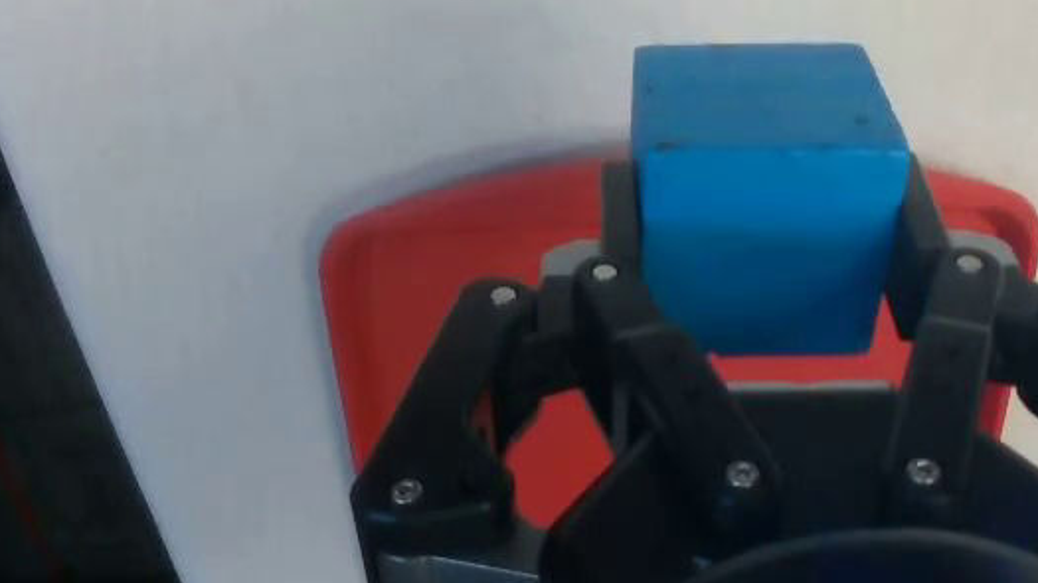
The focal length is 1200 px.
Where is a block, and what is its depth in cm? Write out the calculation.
Pixel: (764, 192)
Opposite edges: (639, 199), (902, 199)
Size in the image = 902 - 639 = 263 px
Real size ~ 4.3 cm
Depth = focal length * real size / size in the image = 1200 * 4.3 / 263 = 19.6 cm
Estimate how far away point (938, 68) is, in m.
0.409
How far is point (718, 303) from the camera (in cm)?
21.1
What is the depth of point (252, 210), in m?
0.435
